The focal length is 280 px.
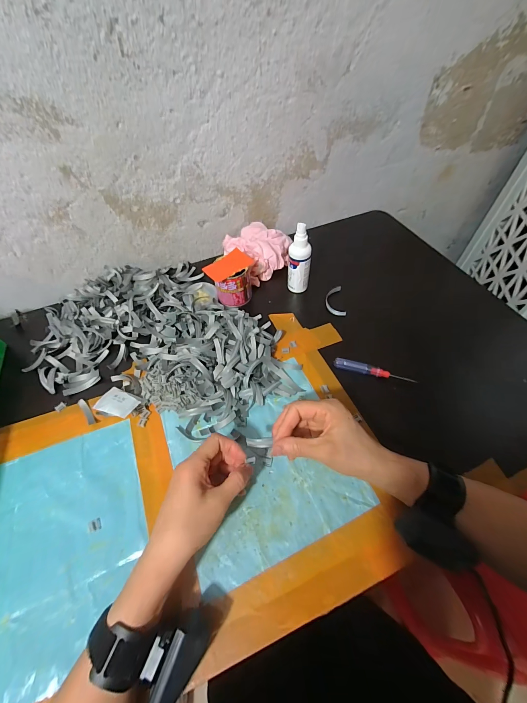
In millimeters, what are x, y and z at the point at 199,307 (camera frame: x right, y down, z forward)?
(-117, -81, 513)

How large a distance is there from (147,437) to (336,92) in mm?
640

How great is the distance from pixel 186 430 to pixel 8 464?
239 mm

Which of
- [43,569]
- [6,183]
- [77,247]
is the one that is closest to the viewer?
[43,569]

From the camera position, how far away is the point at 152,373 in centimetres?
43.8

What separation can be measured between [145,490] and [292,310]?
398 millimetres

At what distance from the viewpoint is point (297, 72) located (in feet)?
1.434

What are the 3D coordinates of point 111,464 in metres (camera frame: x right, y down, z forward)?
(-0.201, 0.149, 0.369)

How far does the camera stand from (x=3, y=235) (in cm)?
44.6

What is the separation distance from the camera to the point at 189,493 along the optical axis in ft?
0.895

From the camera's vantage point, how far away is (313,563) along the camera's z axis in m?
0.297

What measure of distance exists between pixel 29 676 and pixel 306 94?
2.659 feet

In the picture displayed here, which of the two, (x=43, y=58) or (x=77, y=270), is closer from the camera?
(x=43, y=58)

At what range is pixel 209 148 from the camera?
18.36 inches

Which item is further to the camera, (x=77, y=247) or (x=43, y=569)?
(x=77, y=247)

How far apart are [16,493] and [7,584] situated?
98mm

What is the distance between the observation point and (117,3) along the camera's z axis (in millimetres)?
323

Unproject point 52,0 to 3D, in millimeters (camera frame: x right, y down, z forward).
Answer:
(-231, -384, 305)

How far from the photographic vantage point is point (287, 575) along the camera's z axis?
29.3 cm

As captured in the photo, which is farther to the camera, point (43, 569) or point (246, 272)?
point (246, 272)

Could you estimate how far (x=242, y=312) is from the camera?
1.672 feet

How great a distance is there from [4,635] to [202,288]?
502mm

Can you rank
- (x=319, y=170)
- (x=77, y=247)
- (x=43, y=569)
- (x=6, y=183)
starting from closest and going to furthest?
(x=43, y=569) → (x=6, y=183) → (x=77, y=247) → (x=319, y=170)
